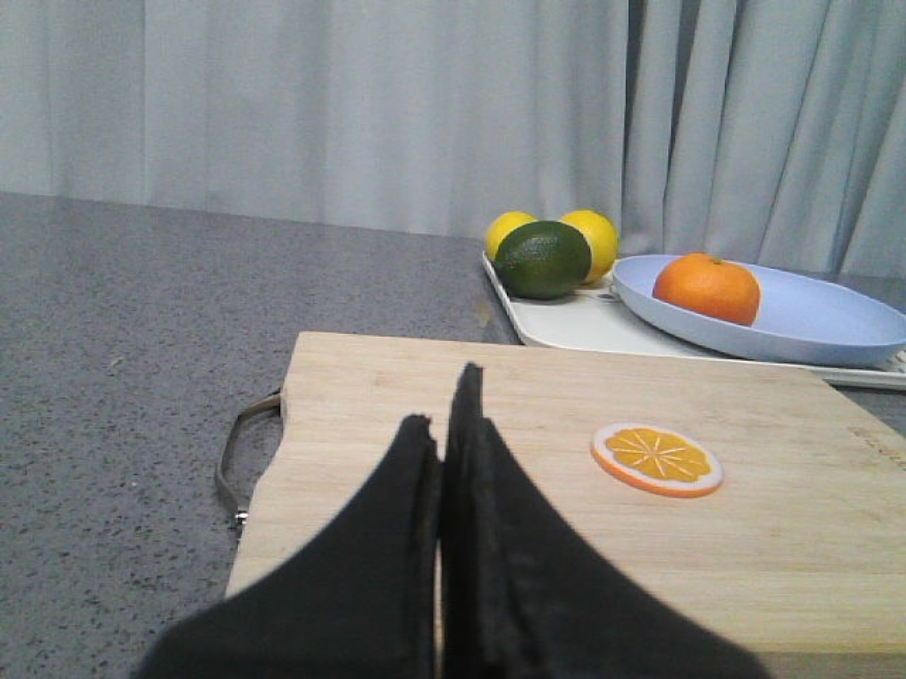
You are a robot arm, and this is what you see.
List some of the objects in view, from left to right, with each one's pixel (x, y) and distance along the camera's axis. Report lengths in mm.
yellow lemon: [507, 222], 640 mm
green avocado: [547, 259], 554 mm
white tray: [593, 317], 558 mm
yellow lemon: [600, 235], 625 mm
orange slice: [647, 457], 314 mm
orange fruit: [702, 283], 500 mm
gray curtain: [765, 132], 799 mm
wooden cutting board: [799, 559], 261 mm
light blue bowl: [800, 318], 604 mm

